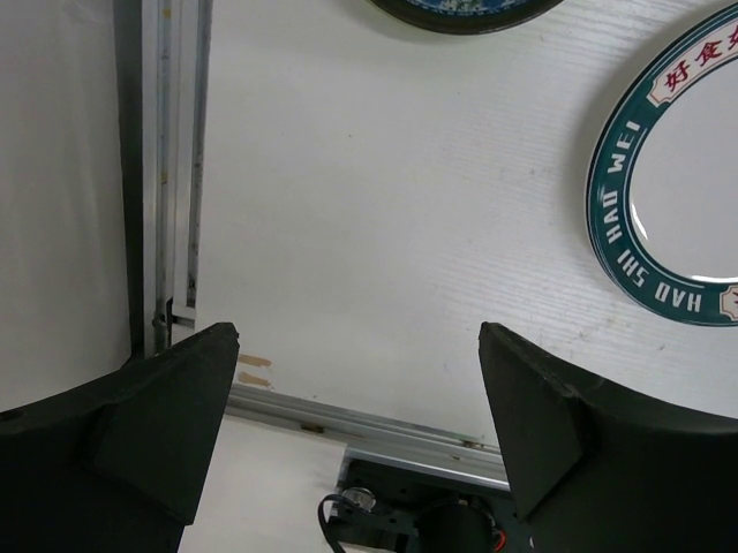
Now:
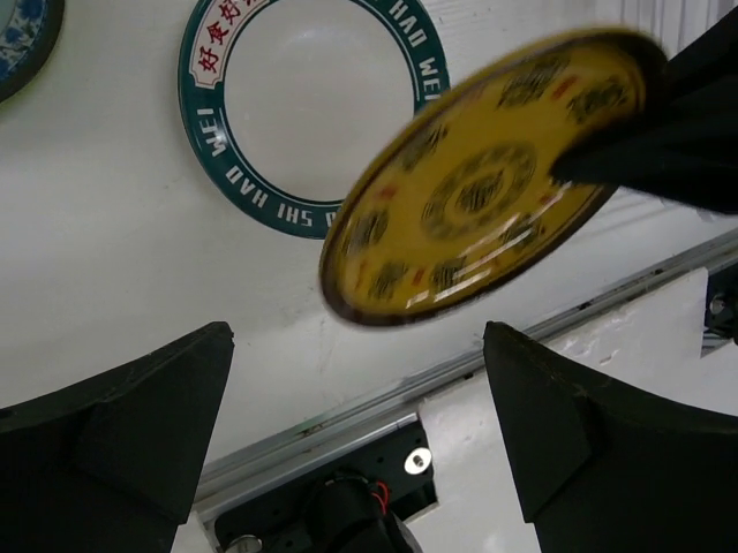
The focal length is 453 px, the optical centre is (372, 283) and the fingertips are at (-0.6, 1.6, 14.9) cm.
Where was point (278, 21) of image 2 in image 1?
out of view
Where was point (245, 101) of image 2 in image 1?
[672, 135]
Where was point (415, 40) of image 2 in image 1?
out of view
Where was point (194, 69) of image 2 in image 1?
[659, 80]
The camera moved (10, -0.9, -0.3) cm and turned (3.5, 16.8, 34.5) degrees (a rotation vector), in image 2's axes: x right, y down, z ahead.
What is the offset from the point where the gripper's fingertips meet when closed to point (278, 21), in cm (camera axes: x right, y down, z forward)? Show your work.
In image 1: out of view, so can't triangulate
Estimated depth: about 27.6 cm
Right of the camera: about -5.8 cm
Down from the camera: about -16.2 cm
From the fingertips = (right, down, depth) - fingertips = (-5.8, -16.2, 27.6) - (-0.6, 1.6, 14.9) = (-5.2, -17.8, 12.7) cm
Between the fingers? no
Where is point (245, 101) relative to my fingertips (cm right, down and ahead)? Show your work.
In image 1: (672, 135)
Lens distortion: small
Corrected for the turn = (672, 135) rotated by (-3.5, -16.8, -34.5) degrees = (404, 88)
Shift in x = 404 - 245 = 159 px
Pixels from centre = 404 - 372 = 32 px
Depth = (focal length * move right - pixels from centre * move ahead) / shift = (453 * 10 - 32 * (-0.3)) / 159 = (4530 - (-9.6)) / 159 = 4539.6 / 159 = 28.6 cm
Right of the camera = (x - centre x) * depth / focal length = (245 - 372) * 28.6 / 453 = -8.0 cm
Down from the camera = (y - centre y) * depth / focal length = (101 - 283) * 28.6 / 453 = -11.5 cm
From the fingertips = (right, down, depth) - fingertips = (-8.0, -11.5, 28.6) - (-0.6, 1.6, 14.9) = (-7.4, -13.1, 13.7) cm
Between the fingers? no
